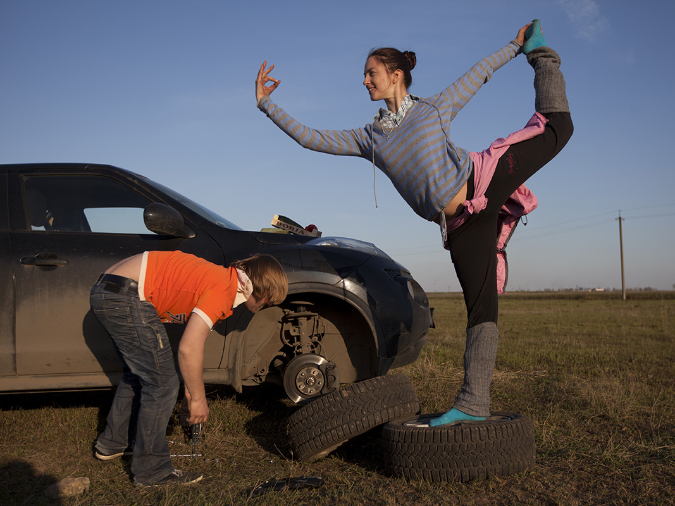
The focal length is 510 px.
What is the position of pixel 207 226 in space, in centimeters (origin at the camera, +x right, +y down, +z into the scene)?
(-88, -18, 348)

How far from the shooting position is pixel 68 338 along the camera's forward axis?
312 cm

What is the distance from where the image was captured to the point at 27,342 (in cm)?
310

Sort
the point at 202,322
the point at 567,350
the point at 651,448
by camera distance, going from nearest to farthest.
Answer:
the point at 202,322
the point at 651,448
the point at 567,350

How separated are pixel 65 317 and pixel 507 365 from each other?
4765mm

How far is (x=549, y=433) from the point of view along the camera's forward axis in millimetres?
3251

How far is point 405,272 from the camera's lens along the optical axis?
378 cm

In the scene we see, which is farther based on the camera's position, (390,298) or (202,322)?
(390,298)

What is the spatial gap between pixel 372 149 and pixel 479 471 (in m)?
1.70

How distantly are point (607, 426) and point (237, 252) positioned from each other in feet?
9.13

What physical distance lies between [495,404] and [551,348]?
13.0 feet

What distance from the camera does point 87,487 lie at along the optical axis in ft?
8.71

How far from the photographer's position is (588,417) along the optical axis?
12.2ft

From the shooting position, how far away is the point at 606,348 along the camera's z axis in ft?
25.2

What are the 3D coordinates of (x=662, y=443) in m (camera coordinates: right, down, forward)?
(1.91, 1.12, 3.02)

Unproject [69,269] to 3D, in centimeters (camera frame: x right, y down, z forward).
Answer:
(-166, 10, 318)

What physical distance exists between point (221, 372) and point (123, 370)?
584 millimetres

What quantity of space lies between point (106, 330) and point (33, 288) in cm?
78

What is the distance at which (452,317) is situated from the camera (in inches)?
604

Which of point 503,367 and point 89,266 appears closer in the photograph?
point 89,266

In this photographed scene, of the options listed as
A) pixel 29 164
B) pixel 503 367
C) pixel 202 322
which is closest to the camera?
pixel 202 322

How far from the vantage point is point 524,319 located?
14.4m
